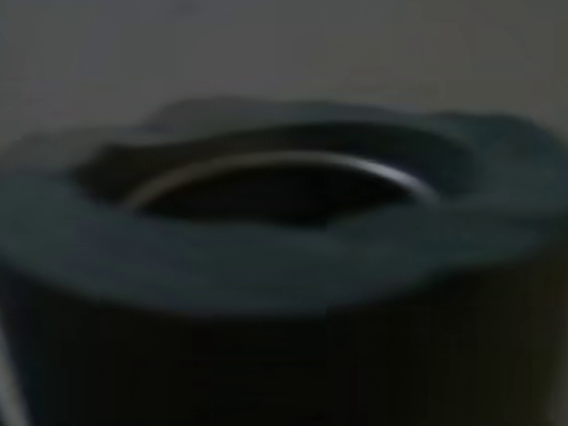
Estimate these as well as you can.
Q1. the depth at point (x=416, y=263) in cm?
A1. 12.5 cm

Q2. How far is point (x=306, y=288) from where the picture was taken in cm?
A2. 11.3 cm

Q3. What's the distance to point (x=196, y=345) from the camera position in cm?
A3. 9.9 cm

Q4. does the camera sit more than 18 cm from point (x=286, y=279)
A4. no

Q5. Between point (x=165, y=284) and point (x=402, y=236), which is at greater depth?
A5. point (x=402, y=236)

